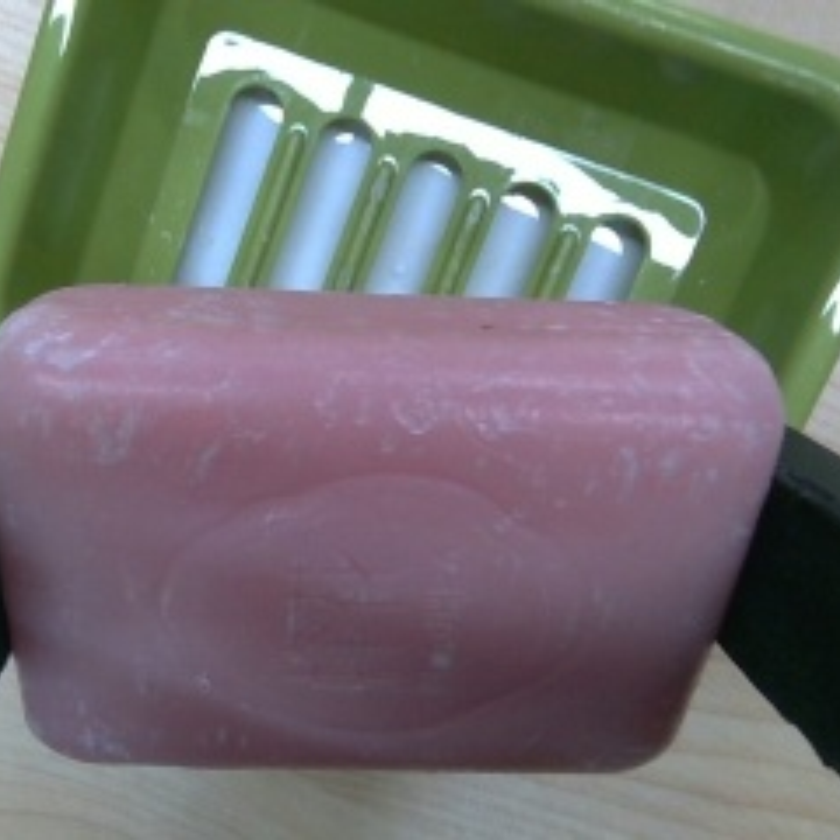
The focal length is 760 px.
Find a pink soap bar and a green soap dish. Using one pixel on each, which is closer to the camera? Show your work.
Pink soap bar: pixel (376, 512), depth ≈ 6.8 cm
Green soap dish: pixel (593, 148), depth ≈ 12.5 cm
Depths: 6.8 < 12.5
Closer to the camera: pink soap bar
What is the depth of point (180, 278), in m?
0.142
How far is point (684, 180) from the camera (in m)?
0.123
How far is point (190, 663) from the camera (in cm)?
7.5
